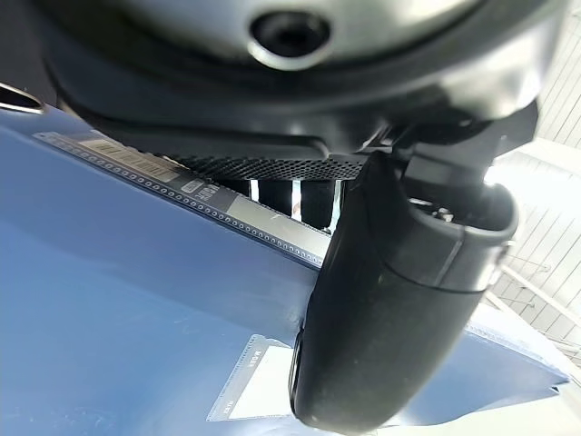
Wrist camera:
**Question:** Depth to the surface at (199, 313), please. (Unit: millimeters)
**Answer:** Maybe 116 mm.

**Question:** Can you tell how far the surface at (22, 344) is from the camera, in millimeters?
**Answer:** Approximately 120 mm.

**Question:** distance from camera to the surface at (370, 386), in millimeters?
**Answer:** Looks like 85 mm.

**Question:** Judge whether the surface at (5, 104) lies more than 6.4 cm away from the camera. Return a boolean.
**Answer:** true

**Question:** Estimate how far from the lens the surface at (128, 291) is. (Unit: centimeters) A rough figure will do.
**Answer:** It's 11 cm away.

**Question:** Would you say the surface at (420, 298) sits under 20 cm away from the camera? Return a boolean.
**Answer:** true

